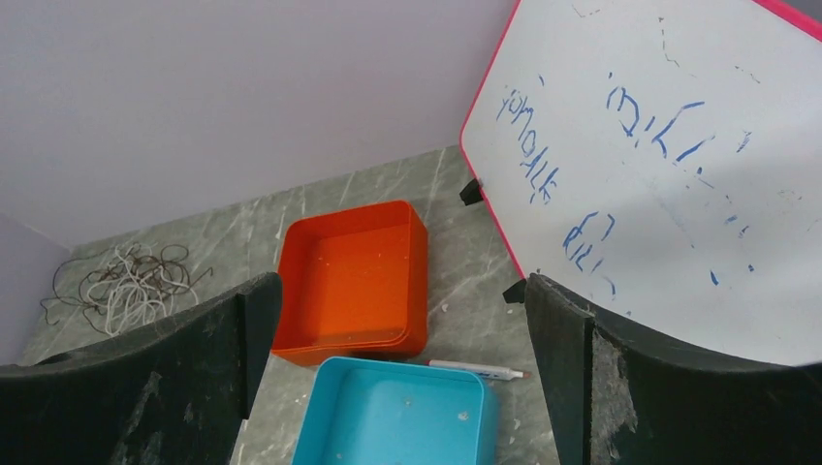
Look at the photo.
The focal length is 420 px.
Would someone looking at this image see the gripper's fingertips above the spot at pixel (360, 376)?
yes
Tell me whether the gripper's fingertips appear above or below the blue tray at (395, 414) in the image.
above
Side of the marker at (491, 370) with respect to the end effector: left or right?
right
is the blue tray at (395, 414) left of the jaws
yes
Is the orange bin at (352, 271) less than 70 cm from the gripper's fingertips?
yes
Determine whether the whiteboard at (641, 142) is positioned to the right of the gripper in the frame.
yes
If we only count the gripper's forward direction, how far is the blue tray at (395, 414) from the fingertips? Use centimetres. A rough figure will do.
6 cm
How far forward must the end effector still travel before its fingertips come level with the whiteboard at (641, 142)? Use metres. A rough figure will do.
0.17 m
